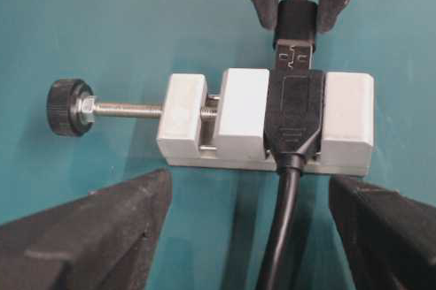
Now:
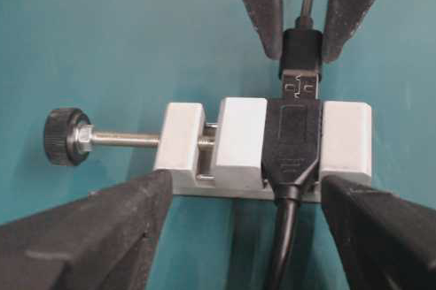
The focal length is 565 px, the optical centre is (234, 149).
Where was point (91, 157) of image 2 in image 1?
[94, 128]
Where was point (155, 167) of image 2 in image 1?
[158, 139]
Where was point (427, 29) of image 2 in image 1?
[429, 1]
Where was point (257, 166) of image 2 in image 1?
[259, 136]
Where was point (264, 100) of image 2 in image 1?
[266, 71]
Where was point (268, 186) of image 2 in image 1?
[270, 156]
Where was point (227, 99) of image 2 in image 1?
[229, 70]
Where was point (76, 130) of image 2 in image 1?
[79, 100]
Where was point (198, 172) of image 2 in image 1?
[201, 143]
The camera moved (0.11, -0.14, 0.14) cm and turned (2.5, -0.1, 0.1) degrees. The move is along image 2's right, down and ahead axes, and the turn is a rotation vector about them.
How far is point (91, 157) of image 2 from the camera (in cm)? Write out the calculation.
In image 1: (94, 128)
Lens distortion: small
Without the rotation = (94, 128) rotated by (-2.5, 0.1, -0.1) degrees = (95, 153)
Shift in x = 95 - 91 = 4 px, too small to triangulate
Depth by eye ≈ 19.7 cm
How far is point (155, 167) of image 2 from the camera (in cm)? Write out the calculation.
In image 1: (158, 139)
Lens distortion: small
Without the rotation = (158, 139) rotated by (-2.5, 0.1, -0.1) degrees = (159, 164)
Shift in x = 159 - 155 = 4 px, too small to triangulate
Depth by eye ≈ 17.0 cm
